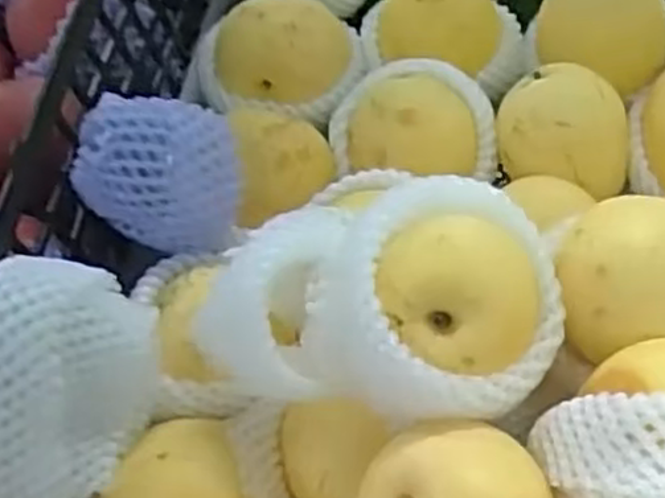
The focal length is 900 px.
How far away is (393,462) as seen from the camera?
1.145 ft

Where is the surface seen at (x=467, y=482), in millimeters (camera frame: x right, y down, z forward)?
(50, 87, 327)

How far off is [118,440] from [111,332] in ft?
0.169

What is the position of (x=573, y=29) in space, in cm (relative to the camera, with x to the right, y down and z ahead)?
(15.6, -14.2, 58.0)

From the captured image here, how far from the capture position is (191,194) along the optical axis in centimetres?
49.9

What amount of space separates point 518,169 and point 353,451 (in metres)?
0.204

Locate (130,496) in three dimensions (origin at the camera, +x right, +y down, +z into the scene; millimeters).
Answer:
(-88, 111, 420)

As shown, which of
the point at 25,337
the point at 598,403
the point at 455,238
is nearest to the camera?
the point at 598,403

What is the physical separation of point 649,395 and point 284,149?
274 mm

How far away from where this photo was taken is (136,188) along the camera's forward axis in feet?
1.611

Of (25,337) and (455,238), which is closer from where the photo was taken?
(455,238)

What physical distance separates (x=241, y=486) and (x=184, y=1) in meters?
0.358

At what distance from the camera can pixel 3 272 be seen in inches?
16.90

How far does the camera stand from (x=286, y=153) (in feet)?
1.726

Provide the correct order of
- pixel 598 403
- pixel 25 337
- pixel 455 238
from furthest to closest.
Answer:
pixel 25 337, pixel 455 238, pixel 598 403

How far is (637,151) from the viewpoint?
512mm

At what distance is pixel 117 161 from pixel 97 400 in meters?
0.127

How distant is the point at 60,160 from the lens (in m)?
0.515

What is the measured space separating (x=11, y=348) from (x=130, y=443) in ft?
0.227

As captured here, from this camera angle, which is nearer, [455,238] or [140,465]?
[455,238]

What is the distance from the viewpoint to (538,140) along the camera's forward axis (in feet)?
1.644

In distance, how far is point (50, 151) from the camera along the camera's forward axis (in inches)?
20.06

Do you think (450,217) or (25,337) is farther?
(25,337)
